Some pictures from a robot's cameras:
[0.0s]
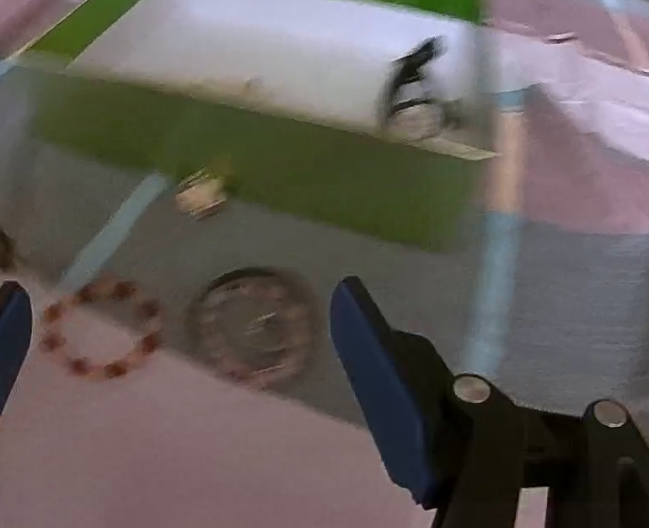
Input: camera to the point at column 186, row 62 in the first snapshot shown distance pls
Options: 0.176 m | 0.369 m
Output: 0.369 m
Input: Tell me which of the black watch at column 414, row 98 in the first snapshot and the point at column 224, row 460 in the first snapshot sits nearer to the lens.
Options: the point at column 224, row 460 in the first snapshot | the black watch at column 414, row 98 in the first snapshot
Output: the point at column 224, row 460 in the first snapshot
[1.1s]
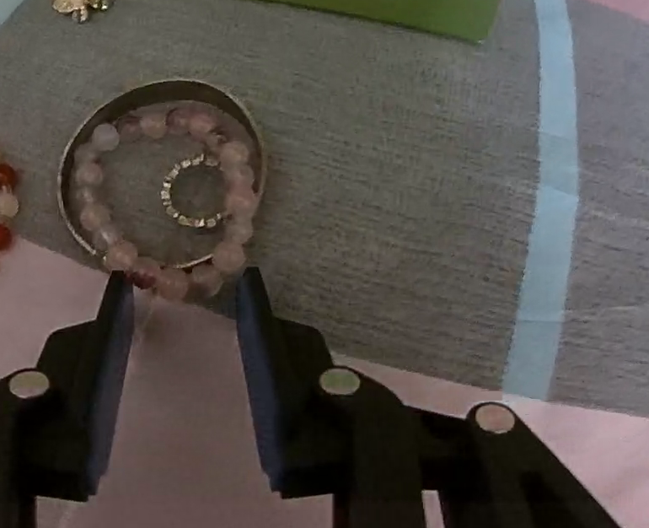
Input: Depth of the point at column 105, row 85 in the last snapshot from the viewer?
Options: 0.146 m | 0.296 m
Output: 0.146 m
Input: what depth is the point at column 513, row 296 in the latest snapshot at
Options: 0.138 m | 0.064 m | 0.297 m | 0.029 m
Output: 0.138 m
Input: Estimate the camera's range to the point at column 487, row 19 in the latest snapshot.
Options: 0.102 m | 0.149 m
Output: 0.149 m
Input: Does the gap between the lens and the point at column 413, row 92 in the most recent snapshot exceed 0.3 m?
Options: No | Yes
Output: No
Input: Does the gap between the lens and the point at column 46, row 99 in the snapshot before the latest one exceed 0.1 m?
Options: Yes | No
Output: Yes
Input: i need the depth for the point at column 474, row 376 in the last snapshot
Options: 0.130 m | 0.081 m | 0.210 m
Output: 0.130 m
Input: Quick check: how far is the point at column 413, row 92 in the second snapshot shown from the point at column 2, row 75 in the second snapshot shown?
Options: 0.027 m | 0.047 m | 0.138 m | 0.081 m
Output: 0.138 m
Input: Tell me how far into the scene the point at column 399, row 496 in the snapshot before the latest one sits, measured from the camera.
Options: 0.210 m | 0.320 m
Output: 0.210 m
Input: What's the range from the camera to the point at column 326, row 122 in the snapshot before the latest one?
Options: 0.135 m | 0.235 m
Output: 0.235 m
